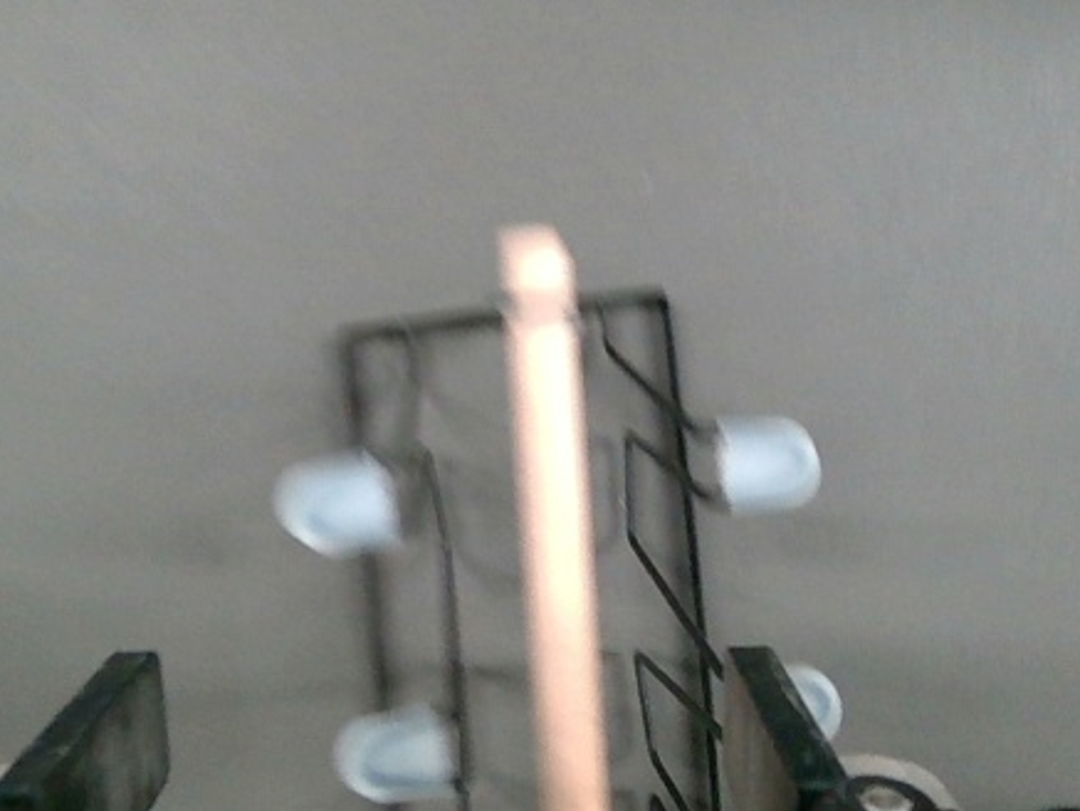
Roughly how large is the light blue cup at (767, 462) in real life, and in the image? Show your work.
Actual size ≈ 4.4 cm
Endpoints: (716, 466), (820, 459)
Apparent size = √((820 − 716)² + (466 − 459)²) = 104 px
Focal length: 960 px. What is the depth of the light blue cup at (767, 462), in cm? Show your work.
Distance = focal length × actual size ÷ apparent size = 960 × 4.4 ÷ 104 = 40.6 cm
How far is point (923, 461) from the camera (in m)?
0.40
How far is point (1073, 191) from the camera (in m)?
0.41
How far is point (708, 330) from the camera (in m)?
0.40
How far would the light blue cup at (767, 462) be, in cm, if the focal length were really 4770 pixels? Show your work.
Distance = focal length × actual size ÷ apparent size = 4770 × 4.4 ÷ 104 = 201.8 cm
